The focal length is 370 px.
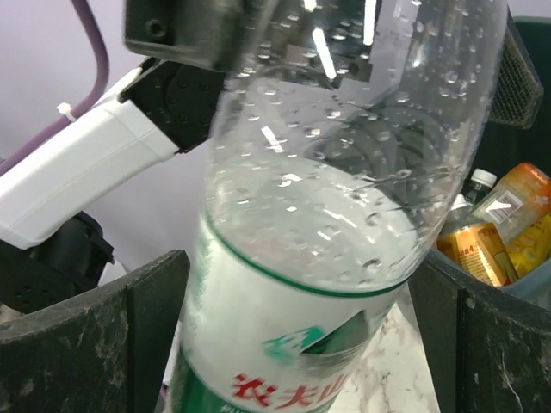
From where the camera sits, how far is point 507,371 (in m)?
0.068

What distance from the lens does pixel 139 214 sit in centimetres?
74.8

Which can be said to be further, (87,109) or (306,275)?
(87,109)

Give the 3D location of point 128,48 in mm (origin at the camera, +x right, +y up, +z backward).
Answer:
(-49, 54, -132)

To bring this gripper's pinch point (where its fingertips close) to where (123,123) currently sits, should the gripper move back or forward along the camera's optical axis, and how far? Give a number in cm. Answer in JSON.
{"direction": "forward", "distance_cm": 11.7}

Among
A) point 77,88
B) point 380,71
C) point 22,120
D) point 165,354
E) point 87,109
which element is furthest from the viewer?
point 22,120

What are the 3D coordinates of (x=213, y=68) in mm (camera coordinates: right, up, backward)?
(-13, 29, -79)

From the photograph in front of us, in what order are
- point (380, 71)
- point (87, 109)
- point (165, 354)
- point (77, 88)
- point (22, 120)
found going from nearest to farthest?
point (380, 71) < point (165, 354) < point (87, 109) < point (77, 88) < point (22, 120)

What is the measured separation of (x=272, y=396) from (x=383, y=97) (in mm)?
84

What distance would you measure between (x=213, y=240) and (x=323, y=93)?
0.141 feet

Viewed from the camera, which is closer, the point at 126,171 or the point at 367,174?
the point at 367,174

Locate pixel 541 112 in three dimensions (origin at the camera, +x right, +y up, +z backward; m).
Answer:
(0.339, 0.121, -0.442)

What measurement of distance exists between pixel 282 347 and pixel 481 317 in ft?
0.155

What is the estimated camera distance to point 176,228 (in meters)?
0.767

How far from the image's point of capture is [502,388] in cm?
7.0

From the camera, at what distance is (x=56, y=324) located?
0.079 meters

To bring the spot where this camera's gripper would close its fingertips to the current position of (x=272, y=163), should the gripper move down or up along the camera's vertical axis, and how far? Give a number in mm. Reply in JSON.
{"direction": "up", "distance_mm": 29}

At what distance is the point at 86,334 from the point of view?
83 mm

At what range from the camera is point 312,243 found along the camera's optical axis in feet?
0.273

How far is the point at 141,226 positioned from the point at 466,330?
0.748 m

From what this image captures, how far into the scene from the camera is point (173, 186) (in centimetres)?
69.8

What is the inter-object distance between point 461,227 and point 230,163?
0.365 metres

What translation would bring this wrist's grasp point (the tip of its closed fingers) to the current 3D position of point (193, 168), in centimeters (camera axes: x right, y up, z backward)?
(-15.0, 8.6, -52.2)

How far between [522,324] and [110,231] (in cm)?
80.4

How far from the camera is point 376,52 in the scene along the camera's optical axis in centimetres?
7.8

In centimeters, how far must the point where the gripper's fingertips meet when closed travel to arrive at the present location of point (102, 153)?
19.7

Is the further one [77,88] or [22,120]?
[22,120]
